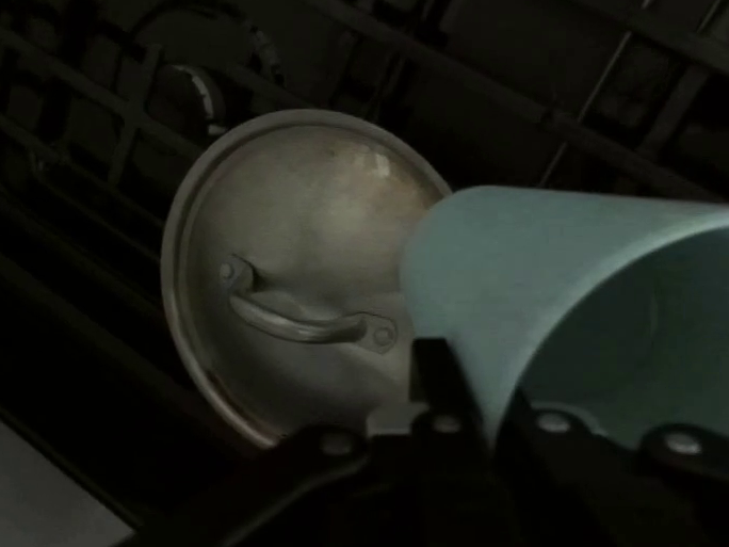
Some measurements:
The spot at (x=601, y=336) appears at a camera distance of 22.8cm.
The photo places the spot at (x=345, y=440) at a depth of 12.0cm.
The estimated depth of the lid at pixel (x=289, y=258) from the camera is 42.1cm.
